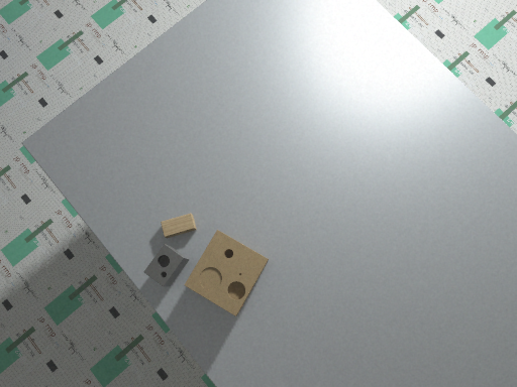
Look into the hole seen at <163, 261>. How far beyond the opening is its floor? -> 0.7in
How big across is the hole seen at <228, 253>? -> 0.7in
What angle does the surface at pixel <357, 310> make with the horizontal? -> 0 degrees
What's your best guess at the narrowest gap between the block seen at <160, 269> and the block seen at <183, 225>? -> 0.8in
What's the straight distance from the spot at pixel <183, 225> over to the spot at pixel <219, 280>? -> 6.0in
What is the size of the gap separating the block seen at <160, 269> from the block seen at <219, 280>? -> 1.2in
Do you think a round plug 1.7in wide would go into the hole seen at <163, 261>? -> no
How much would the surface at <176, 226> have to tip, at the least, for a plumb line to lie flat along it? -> 89 degrees
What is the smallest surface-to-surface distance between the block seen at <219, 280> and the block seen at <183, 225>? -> 2.0in
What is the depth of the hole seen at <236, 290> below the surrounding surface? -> 0.5in
